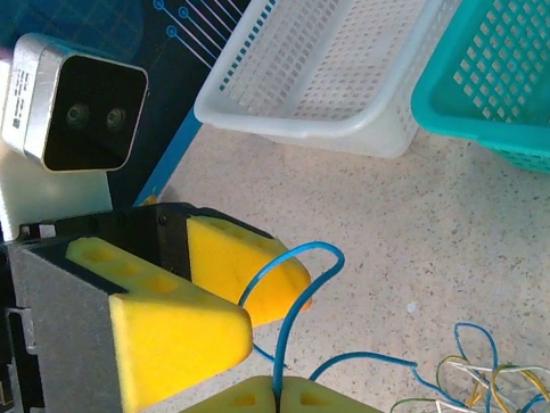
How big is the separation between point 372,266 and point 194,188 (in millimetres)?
325

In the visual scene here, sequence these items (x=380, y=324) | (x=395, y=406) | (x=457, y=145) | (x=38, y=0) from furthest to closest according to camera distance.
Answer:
1. (x=38, y=0)
2. (x=457, y=145)
3. (x=380, y=324)
4. (x=395, y=406)

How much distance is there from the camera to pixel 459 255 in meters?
0.35

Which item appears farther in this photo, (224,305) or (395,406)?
(395,406)

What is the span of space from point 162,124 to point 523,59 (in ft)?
1.83

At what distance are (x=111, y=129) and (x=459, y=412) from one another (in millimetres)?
282

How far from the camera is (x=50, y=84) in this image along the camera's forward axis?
0.15m

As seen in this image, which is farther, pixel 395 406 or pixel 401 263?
pixel 401 263

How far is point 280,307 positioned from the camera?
17.3cm

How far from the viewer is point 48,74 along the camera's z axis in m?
0.15

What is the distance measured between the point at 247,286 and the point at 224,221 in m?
0.04

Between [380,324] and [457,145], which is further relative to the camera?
[457,145]

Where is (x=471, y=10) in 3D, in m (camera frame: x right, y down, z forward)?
(0.138, -0.136, 0.319)

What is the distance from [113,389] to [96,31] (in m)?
0.66

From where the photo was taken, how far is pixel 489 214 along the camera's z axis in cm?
35.1

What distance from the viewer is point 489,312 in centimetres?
31.5

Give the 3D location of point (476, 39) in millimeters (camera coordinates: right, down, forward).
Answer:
(144, -119, 326)

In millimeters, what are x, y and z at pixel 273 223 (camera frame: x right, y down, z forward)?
(-1, 20, 500)

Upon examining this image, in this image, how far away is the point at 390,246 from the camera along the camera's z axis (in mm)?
393

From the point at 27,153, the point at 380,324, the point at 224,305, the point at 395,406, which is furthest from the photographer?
the point at 380,324

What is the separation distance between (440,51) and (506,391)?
23.5 cm

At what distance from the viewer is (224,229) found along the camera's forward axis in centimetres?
18.9

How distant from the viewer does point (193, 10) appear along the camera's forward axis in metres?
0.74
